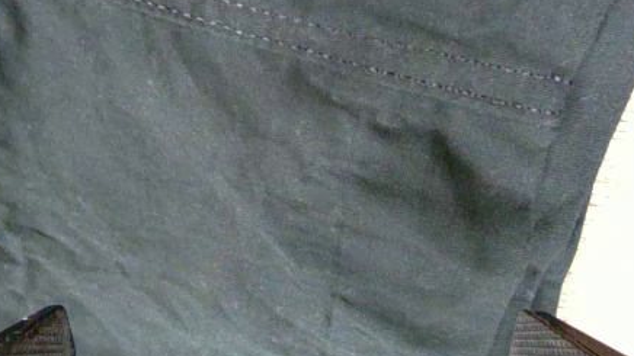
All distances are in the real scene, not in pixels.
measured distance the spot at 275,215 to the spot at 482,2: 82 millimeters
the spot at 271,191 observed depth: 140 millimeters
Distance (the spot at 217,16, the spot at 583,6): 83 millimeters
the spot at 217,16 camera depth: 118 millimeters
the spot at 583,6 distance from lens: 95 millimeters
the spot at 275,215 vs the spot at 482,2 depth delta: 44 millimeters
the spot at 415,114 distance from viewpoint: 116 millimeters
